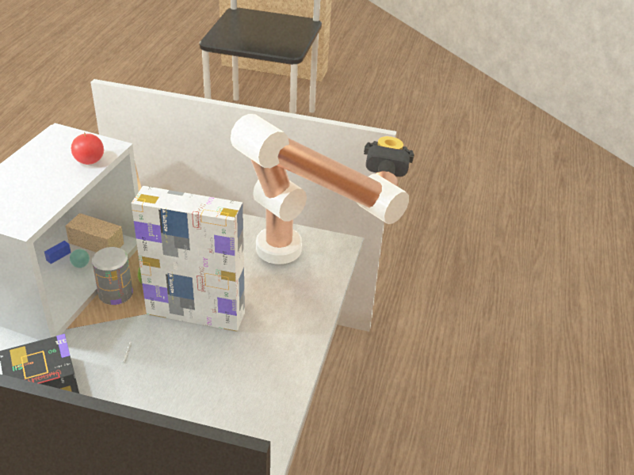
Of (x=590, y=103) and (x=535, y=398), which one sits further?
(x=590, y=103)

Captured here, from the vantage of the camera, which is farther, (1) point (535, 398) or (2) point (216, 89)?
(2) point (216, 89)

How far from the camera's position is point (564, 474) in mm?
2123

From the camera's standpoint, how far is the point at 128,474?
1.18m

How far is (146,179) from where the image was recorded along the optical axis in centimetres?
234.9

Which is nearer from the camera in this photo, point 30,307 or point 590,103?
point 30,307

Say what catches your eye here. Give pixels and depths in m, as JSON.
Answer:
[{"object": "box", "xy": [93, 233], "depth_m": 1.712}, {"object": "block", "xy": [57, 252], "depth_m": 1.705}]

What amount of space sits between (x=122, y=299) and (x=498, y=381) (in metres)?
1.28

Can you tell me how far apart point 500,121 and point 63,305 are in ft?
8.43

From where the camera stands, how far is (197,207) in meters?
1.43

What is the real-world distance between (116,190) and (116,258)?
0.650 feet

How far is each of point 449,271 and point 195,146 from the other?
108.0 cm

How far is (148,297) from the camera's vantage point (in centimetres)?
158.5

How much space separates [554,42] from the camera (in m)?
3.54

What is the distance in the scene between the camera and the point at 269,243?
176.2cm

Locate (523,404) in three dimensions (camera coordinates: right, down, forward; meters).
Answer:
(0.633, 0.511, 2.309)

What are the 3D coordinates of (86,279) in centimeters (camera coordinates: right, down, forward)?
(-51.1, 9.4, 167.2)

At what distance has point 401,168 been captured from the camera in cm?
183.4
